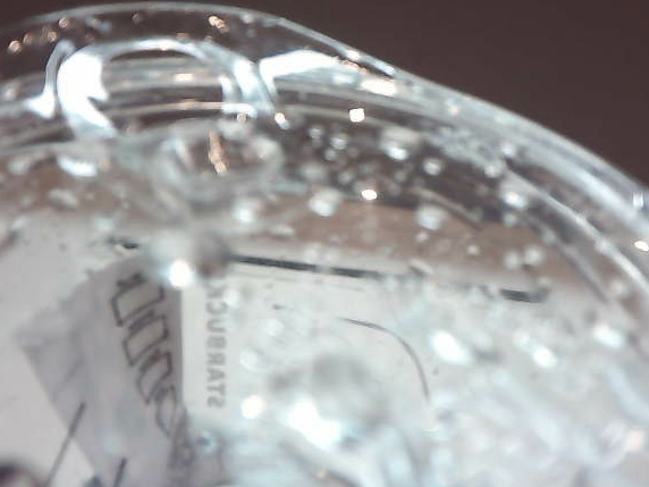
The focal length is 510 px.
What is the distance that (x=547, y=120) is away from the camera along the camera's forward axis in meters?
0.486

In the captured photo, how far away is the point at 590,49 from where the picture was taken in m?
0.445

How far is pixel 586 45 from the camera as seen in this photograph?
0.444m

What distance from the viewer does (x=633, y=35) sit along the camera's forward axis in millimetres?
437

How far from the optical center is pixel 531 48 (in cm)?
44.7

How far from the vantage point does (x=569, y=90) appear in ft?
1.533

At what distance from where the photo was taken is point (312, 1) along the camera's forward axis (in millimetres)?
427
